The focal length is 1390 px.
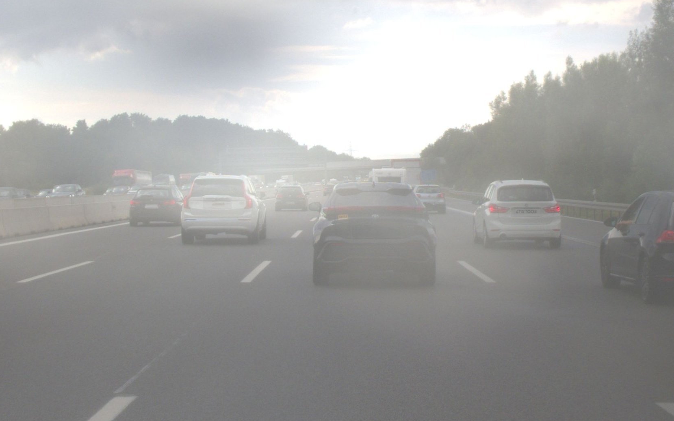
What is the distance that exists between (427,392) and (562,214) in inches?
852

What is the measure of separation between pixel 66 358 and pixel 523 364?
386 centimetres

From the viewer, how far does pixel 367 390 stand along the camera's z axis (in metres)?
10.0

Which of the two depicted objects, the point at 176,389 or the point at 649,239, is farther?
the point at 649,239

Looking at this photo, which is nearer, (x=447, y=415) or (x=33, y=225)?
(x=447, y=415)

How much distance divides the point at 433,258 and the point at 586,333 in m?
5.14

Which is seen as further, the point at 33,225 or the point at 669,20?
the point at 669,20

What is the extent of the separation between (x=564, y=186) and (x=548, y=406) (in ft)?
72.8

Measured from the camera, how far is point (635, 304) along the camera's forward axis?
16.6 metres

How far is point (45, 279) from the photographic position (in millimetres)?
20963

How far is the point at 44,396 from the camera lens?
381 inches

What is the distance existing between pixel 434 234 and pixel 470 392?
351 inches

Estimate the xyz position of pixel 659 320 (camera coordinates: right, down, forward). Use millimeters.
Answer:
(3721, 1258, 16078)

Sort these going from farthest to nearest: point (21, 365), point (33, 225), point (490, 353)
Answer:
point (33, 225) → point (490, 353) → point (21, 365)

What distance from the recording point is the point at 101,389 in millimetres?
10039

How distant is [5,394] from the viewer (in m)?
9.79

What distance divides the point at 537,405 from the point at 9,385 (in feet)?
12.7

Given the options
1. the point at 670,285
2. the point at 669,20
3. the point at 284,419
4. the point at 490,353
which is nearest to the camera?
the point at 284,419

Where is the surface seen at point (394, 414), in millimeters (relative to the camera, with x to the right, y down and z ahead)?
(374, 1323, 9095)

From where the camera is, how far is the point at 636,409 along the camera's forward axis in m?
9.34

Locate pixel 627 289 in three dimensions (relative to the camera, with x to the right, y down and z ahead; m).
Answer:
(3.36, 0.91, 16.14)

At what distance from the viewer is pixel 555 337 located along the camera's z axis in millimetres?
13419

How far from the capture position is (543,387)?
10013 millimetres
